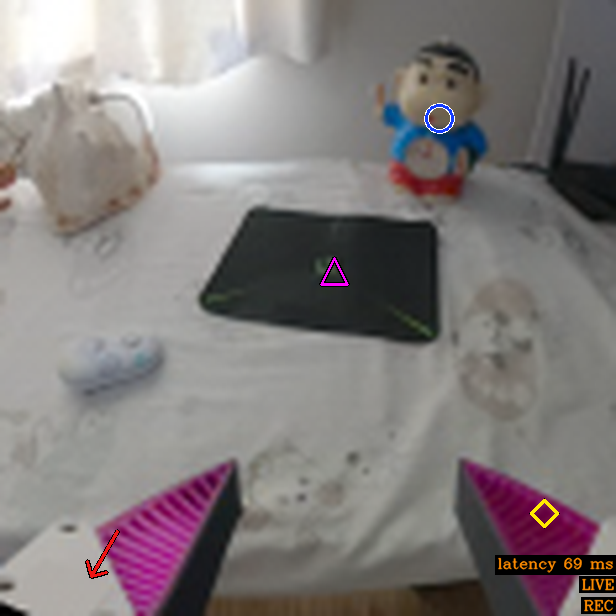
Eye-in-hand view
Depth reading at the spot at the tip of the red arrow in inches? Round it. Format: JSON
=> {"answer_in": 3}
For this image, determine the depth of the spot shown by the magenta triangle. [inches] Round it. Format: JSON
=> {"answer_in": 21}
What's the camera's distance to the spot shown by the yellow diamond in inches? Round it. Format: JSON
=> {"answer_in": 4}
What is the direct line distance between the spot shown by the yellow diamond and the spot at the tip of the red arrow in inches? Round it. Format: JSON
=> {"answer_in": 5}
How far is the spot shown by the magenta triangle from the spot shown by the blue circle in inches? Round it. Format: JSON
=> {"answer_in": 10}
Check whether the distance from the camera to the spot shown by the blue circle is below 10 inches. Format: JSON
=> {"answer": false}
